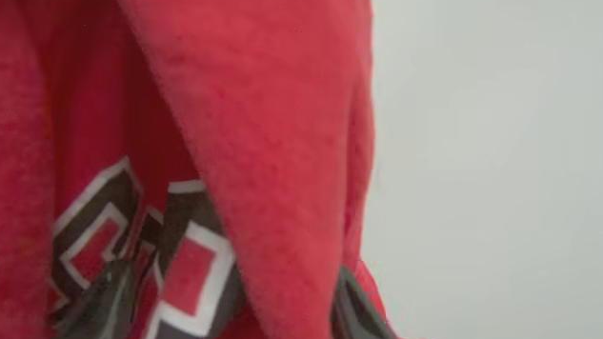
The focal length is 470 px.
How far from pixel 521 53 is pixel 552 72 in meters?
0.035

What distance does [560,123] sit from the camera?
505 mm

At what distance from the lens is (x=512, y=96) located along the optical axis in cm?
52.8

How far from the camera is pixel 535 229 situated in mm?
523

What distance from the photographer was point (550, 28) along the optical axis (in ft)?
1.654

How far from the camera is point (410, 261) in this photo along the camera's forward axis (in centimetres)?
60.6

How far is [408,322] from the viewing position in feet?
2.016

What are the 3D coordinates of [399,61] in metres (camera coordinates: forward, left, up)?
(0.592, -0.111, 0.124)

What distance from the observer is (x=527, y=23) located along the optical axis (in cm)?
51.5

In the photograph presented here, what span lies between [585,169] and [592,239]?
0.070 meters

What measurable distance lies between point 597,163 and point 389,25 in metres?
0.266

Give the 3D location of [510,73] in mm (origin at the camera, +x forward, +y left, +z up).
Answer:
(527, -209, 95)

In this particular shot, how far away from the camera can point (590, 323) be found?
0.499 metres

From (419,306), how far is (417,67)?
29.1 cm

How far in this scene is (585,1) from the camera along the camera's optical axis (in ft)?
1.597

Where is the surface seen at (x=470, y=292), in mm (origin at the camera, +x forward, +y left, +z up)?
(567, -197, -146)
